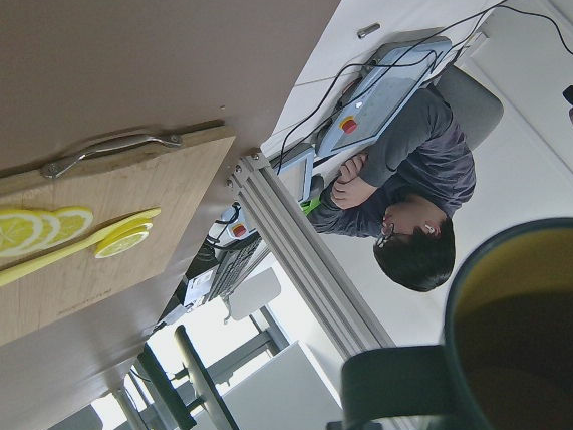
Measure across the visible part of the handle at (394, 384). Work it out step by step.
Real span: about 2.7 cm
Opposite edges: (341, 397), (447, 373)
Span in the image = sqrt((447 - 341)^2 + (397 - 373)^2) = 109 px
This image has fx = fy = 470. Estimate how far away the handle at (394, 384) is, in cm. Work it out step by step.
Distance = focal length * real span / span in the image = 470 * 2.7 / 109 = 11.6 cm
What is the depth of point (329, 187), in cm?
136.4
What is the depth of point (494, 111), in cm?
151.0
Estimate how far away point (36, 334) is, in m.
0.640
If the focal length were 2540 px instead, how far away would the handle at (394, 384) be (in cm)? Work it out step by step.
Distance = focal length * real span / span in the image = 2540 * 2.7 / 109 = 62.9 cm
